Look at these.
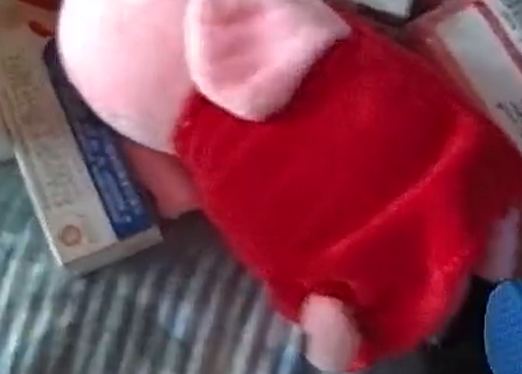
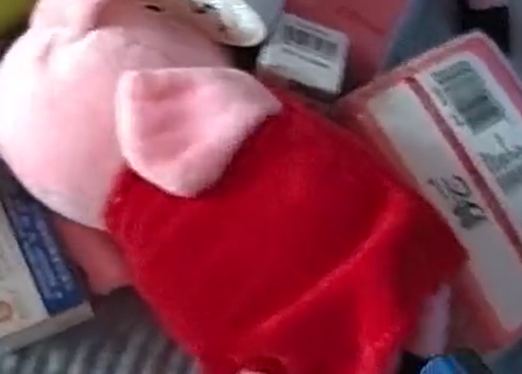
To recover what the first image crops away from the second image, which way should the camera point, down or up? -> up
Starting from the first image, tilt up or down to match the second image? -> up
